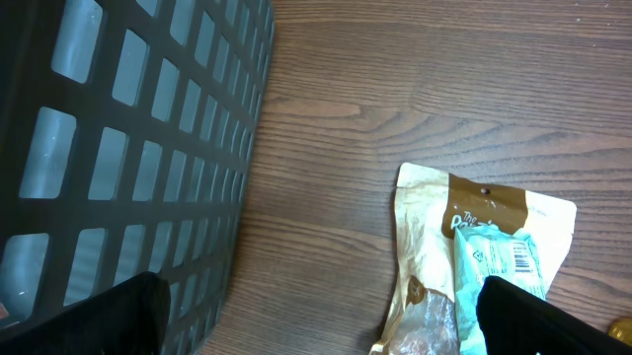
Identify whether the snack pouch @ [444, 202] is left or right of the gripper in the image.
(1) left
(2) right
(2) right

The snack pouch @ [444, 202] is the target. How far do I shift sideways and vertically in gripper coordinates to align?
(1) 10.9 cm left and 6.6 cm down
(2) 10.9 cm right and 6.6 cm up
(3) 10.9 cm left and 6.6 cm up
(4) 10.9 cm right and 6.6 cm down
(4) 10.9 cm right and 6.6 cm down

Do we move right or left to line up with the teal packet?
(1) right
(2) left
(1) right

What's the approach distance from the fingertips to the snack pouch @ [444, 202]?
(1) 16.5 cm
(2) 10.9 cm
(1) 16.5 cm

